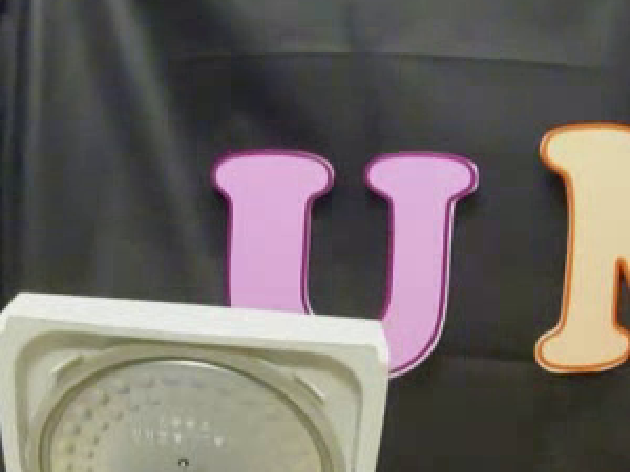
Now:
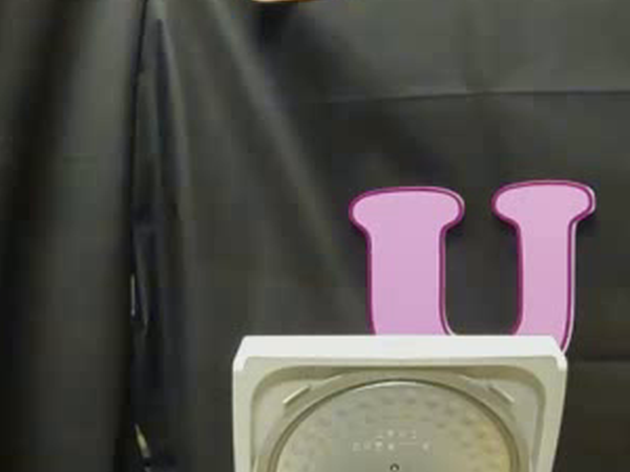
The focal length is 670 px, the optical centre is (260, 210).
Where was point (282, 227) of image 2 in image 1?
[138, 186]
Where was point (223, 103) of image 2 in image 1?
[86, 52]
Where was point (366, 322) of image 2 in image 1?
[221, 296]
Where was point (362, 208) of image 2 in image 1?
[225, 171]
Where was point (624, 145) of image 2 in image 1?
[519, 120]
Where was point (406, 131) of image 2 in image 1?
[278, 90]
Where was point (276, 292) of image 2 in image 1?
[124, 256]
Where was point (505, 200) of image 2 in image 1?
[378, 171]
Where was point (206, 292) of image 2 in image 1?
[46, 250]
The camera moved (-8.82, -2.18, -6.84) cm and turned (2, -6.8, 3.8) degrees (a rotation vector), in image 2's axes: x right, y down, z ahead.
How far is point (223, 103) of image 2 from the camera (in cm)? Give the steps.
In image 1: (86, 52)
Lens distortion: too large to triangulate
Depth ≈ 93.3 cm
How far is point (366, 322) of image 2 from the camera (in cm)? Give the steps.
In image 1: (221, 296)
Lens distortion: too large to triangulate
Depth ≈ 84.1 cm
